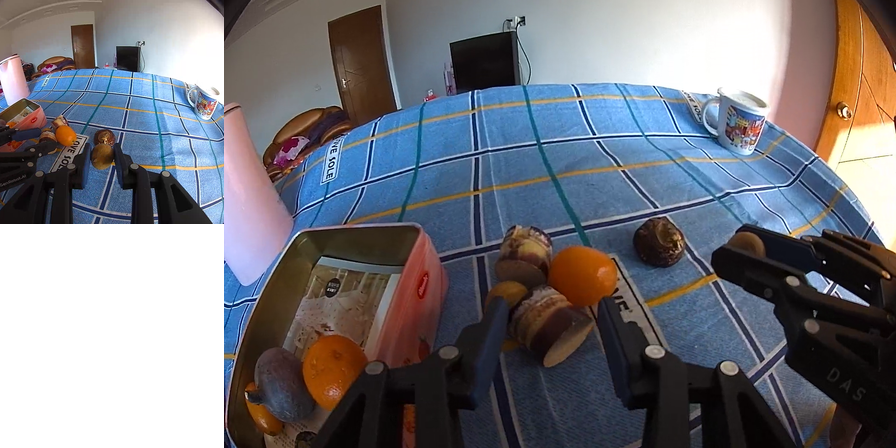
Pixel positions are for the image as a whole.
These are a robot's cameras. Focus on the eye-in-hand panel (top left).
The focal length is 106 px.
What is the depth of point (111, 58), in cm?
261.0
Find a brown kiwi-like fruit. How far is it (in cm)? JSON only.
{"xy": [102, 156], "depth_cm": 10.3}
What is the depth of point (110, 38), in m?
2.235
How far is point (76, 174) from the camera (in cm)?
7.0
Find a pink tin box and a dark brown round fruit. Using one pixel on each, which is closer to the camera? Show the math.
Pink tin box: at (31, 119), depth ≈ 19.7 cm
Dark brown round fruit: at (104, 137), depth ≈ 17.0 cm
Compare the depths: 17.0 < 19.7
Closer to the camera: dark brown round fruit
